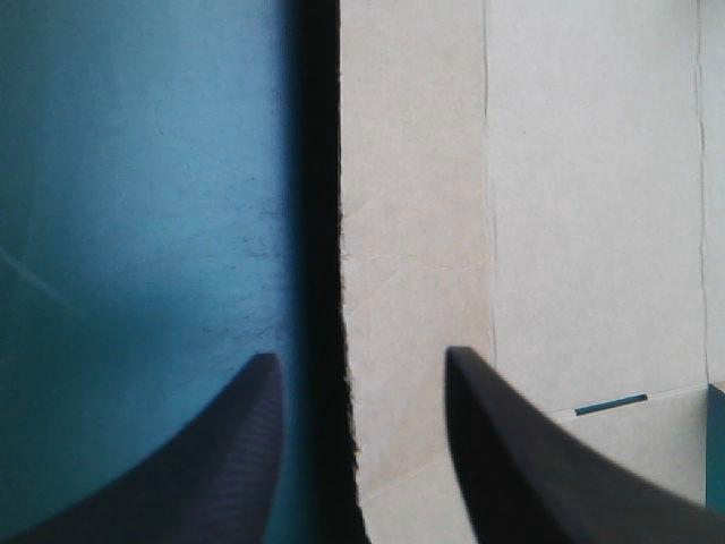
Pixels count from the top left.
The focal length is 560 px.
How far away from the viewer does the spot at (313, 48) sit? Answer: 24.3 centimetres
Does the box near (566, 227) sit beyond the 10 centimetres mark from the camera? Yes or no? Answer: yes
Estimate the distance that separates the spot at (313, 48) and the box near (566, 227). Answer: 16.7 centimetres
